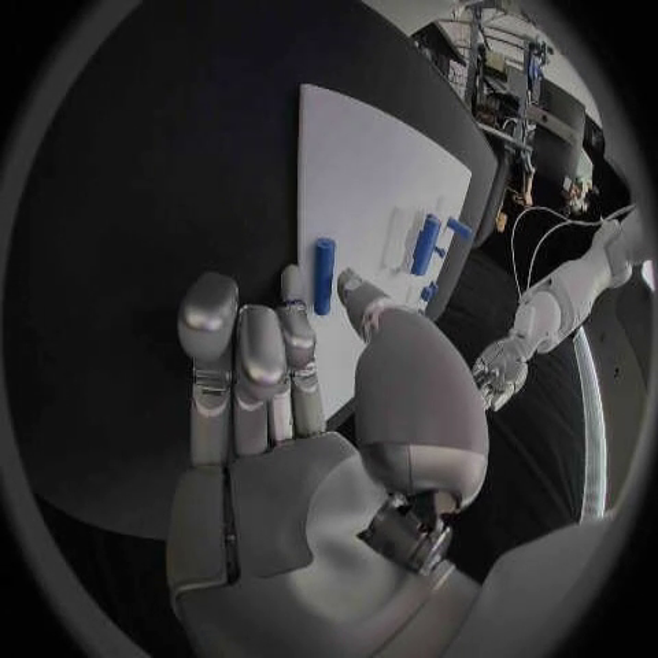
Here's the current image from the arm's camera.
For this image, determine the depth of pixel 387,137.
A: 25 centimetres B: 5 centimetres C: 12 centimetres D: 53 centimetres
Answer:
C: 12 centimetres
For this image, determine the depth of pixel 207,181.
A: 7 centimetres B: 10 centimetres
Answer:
A: 7 centimetres
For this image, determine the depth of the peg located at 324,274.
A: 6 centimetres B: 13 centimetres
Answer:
B: 13 centimetres
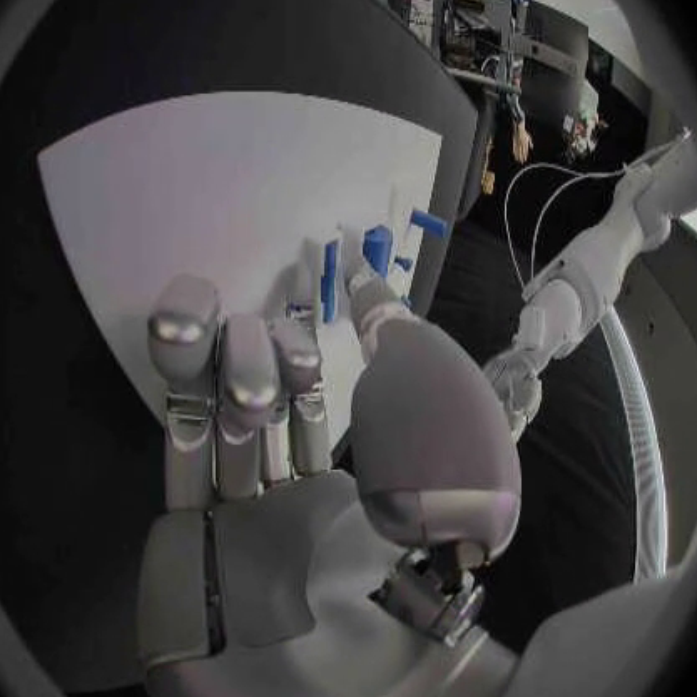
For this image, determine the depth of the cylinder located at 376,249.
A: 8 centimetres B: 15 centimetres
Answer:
B: 15 centimetres
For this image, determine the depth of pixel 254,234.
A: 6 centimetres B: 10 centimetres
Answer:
B: 10 centimetres
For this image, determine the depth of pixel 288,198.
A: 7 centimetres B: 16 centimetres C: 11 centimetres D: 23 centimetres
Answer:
C: 11 centimetres
